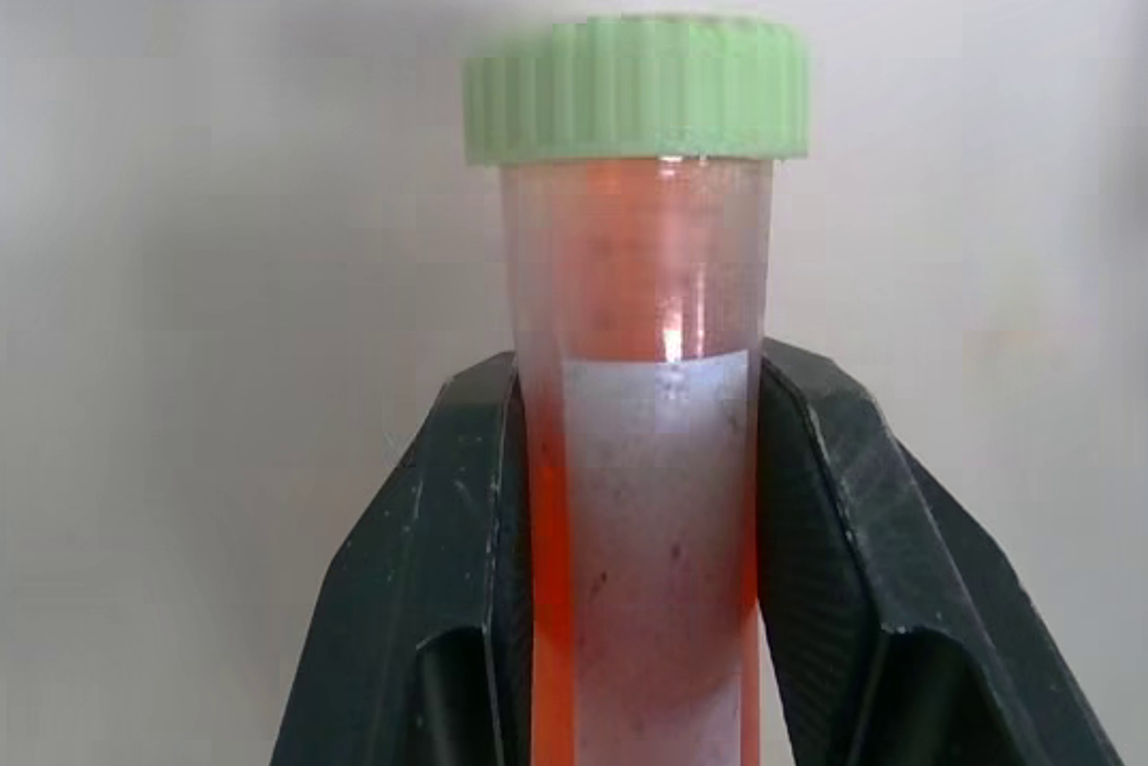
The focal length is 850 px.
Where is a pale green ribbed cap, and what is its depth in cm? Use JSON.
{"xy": [634, 84], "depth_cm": 7.0}
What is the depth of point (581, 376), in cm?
7.7
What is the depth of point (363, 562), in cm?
6.4
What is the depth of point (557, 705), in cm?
8.4
